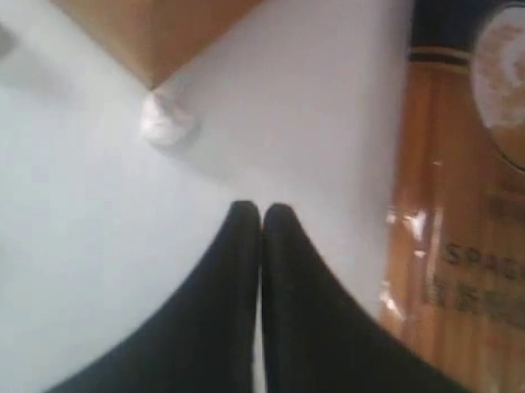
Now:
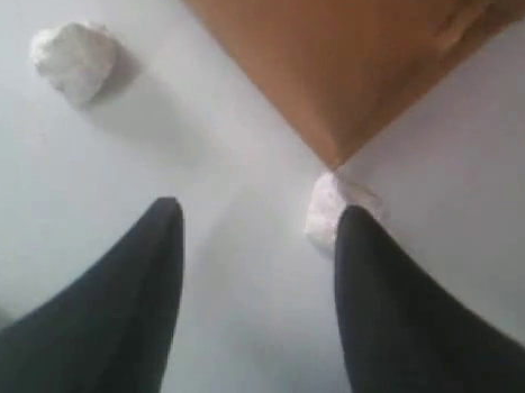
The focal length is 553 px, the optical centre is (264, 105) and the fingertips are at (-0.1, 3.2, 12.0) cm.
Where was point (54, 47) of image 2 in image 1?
out of view
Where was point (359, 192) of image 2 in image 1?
[174, 106]
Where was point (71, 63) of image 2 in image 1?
out of view
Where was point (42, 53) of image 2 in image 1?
out of view
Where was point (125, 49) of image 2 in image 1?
[5, 28]
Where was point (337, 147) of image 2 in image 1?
[146, 71]
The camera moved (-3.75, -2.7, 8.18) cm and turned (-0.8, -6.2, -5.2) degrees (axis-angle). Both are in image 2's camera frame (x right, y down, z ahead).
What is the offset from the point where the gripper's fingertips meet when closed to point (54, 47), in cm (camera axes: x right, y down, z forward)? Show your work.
Match in image 1: out of view, so can't triangulate
Depth ≈ 13.6 cm
Right of the camera = (x − centre x) × depth ÷ focal length = (54 − 264) × 13.6 ÷ 553 = -5.2 cm
Down from the camera = (y − centre y) × depth ÷ focal length = (47 − 105) × 13.6 ÷ 553 = -1.4 cm
Offset = (right, down, depth) − fingertips = (-5.2, -1.4, 13.6) − (-0.1, 3.2, 12.0) = (-5.1, -4.6, 1.6) cm
If I closed now, would that point be between the fingertips? no
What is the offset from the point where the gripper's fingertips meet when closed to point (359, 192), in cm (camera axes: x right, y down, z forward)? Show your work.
Match in image 1: (174, 106)
Lens distortion: small
With the camera's turn undone = (174, 106) rotated by (0.8, 6.2, 5.2) degrees = (235, 93)
Disparity in x = 235 − 359 = -124 px
Pixels from centre = 235 − 264 = -29 px
Depth = (focal length × move right − pixels from centre × move ahead) ÷ disparity = (553 × (-3.75) − (-29) × 8.18) ÷ (-124) = (-2073.75 − (-237.22)) ÷ (-124) = -1836.53 ÷ (-124) = 14.8 cm
Right of the camera = (x − centre x) × depth ÷ focal length = (359 − 264) × 14.8 ÷ 553 = 2.5 cm
Down from the camera = (y − centre y) × depth ÷ focal length = (192 − 105) × 14.8 ÷ 553 = 2.3 cm
Offset = (right, down, depth) − fingertips = (2.5, 2.3, 14.8) − (-0.1, 3.2, 12.0) = (2.6, -0.9, 2.8) cm
If I closed now, would that point be between the fingertips? no
